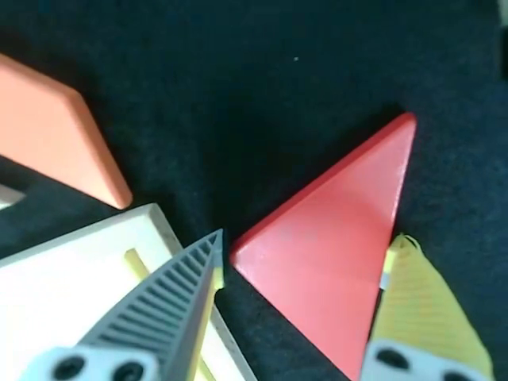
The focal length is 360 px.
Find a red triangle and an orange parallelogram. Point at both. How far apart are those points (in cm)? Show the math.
Red triangle: pixel (334, 213), depth ≈ 10.7 cm
Orange parallelogram: pixel (48, 126), depth ≈ 10.0 cm
Difference across the image ≈ 8.4 cm
Depth difference = 10.7 - 10.0 = 0.7 cm
Distance = sqrt(difference across the image^2 + depth difference^2) = sqrt(8.4^2 + 0.7^2) = 8.4 cm
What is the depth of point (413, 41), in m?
0.092
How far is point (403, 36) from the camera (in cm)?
9.2
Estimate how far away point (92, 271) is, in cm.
12.4
